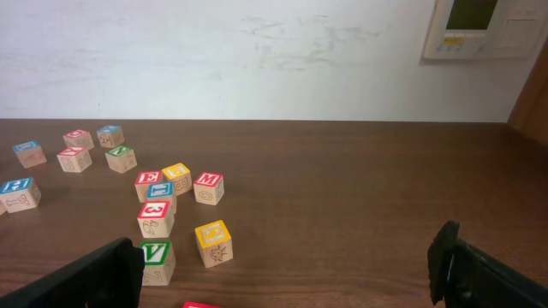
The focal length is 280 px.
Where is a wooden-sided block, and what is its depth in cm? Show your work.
Location: (20, 192)
Edges: (17, 179), (22, 210)
Size in pixels = √((22 − 17)² + (210 − 179)²) = 31 px
Real size ≈ 4.0 cm
Distance = focal length × real size ÷ size in pixels = 280 × 4.0 ÷ 31 = 36.1 cm
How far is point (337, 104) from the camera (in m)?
0.616
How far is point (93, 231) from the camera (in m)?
0.329
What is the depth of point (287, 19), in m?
0.526
